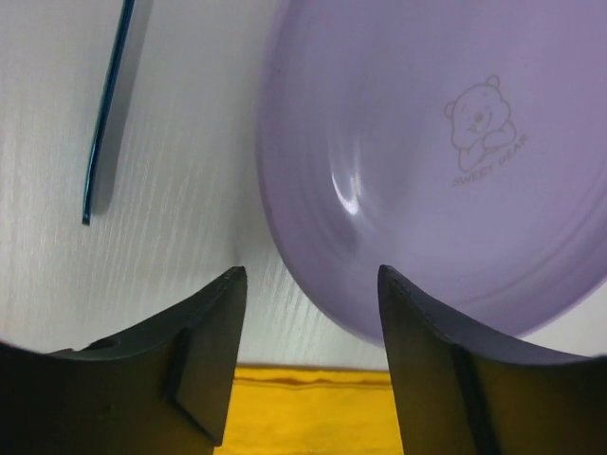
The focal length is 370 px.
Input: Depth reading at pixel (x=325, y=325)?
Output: 175 millimetres
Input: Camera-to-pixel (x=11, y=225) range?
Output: 125 millimetres
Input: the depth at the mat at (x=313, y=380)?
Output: 186 millimetres
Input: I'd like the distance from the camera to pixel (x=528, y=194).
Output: 179 millimetres
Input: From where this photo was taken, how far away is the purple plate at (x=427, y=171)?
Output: 160 millimetres
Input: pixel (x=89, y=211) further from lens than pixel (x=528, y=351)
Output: yes
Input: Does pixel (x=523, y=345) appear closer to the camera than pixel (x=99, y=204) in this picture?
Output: yes
